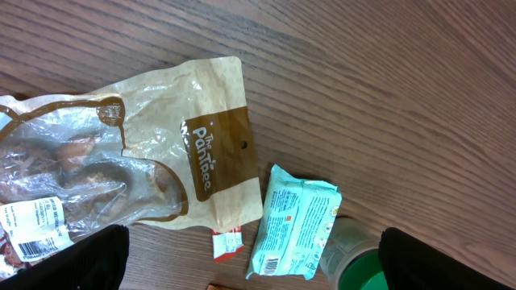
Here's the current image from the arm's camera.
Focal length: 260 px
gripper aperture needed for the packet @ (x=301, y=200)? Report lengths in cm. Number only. 7.0
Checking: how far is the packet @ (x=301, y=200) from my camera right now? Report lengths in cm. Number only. 24.7
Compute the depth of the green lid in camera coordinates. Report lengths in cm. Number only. 22.0
